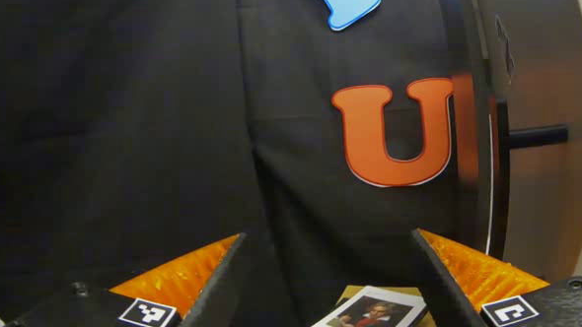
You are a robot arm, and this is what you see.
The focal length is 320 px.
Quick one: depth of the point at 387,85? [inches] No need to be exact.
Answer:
About 31 inches from the camera.
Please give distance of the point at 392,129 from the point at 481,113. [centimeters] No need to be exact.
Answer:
Straight line: 53 centimeters.
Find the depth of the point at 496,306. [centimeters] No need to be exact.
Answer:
Somewhere near 7 centimeters.
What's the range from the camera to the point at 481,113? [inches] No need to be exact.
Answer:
The camera is 11 inches from the point at 481,113.
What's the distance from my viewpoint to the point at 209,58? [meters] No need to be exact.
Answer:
0.76 meters or so.
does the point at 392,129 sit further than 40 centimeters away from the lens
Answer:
yes
